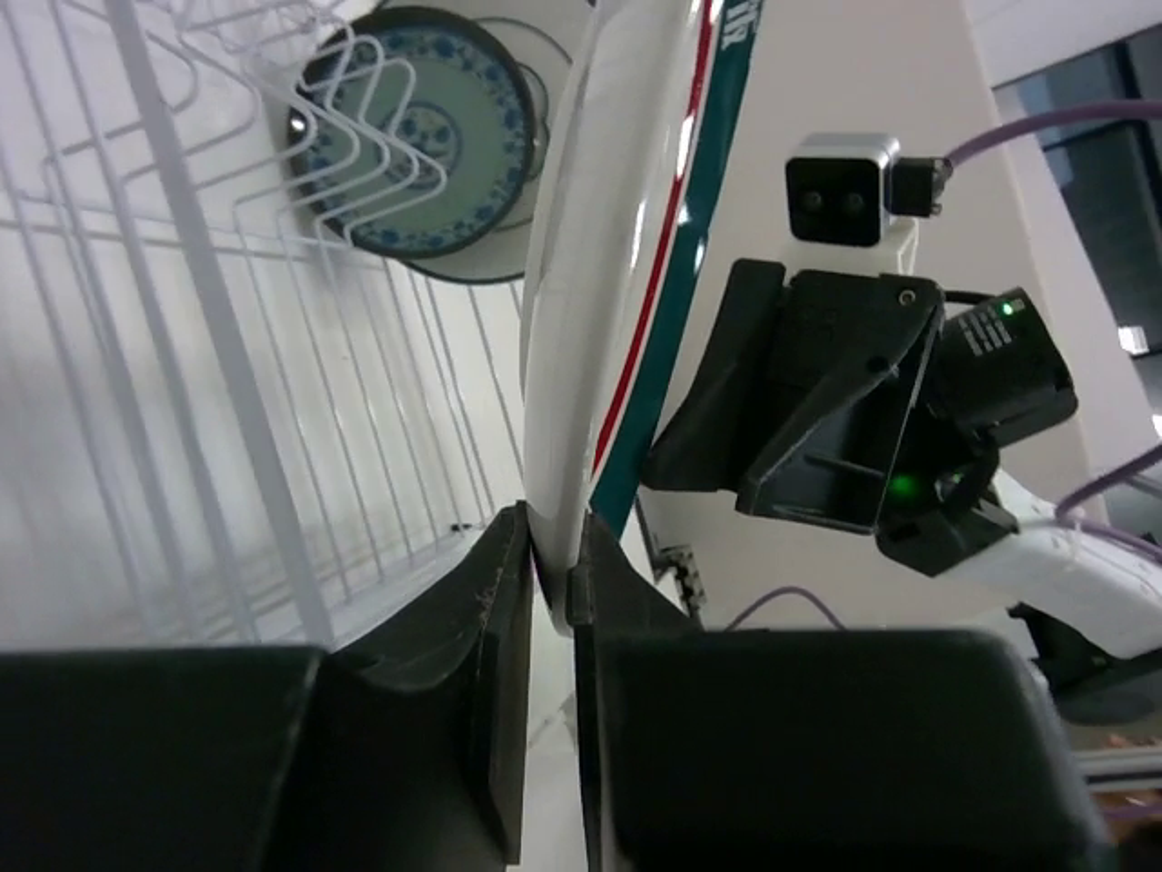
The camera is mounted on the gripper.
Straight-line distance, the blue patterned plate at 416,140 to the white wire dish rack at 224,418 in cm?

20.3

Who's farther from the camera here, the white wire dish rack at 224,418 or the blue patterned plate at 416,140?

blue patterned plate

